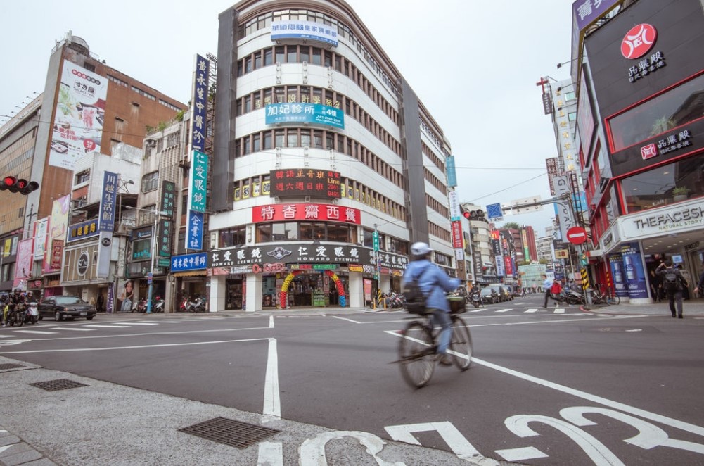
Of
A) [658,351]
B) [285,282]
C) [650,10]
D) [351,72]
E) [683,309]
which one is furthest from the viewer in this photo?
[351,72]

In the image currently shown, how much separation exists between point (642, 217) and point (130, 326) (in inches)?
959

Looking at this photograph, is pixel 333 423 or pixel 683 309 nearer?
pixel 333 423

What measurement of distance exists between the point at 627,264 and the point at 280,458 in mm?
21869

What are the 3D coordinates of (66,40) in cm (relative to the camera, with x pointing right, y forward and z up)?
(-4899, 6328, 3300)

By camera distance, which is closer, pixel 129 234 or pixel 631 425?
pixel 631 425

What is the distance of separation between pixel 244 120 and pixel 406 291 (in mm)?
30011

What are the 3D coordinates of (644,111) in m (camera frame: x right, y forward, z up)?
(14.48, 18.25, 6.00)

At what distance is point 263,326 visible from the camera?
1371 centimetres

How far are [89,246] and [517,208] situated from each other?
137ft

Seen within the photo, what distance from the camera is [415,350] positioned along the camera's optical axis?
4.58 m

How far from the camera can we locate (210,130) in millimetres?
33594

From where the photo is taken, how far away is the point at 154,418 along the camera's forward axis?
3.68 meters

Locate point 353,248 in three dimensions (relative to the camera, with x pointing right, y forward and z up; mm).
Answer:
(112, 29406, -1206)

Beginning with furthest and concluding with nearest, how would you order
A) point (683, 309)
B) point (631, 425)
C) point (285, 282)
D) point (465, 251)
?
point (465, 251)
point (285, 282)
point (683, 309)
point (631, 425)

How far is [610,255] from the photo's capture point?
904 inches

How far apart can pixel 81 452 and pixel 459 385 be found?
12.6 feet

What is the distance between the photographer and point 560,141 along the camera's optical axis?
5409 centimetres

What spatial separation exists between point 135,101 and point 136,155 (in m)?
27.1

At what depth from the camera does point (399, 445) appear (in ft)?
9.27

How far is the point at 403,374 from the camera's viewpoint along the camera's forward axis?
14.9 feet

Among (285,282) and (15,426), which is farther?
(285,282)

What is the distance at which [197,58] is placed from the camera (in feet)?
105
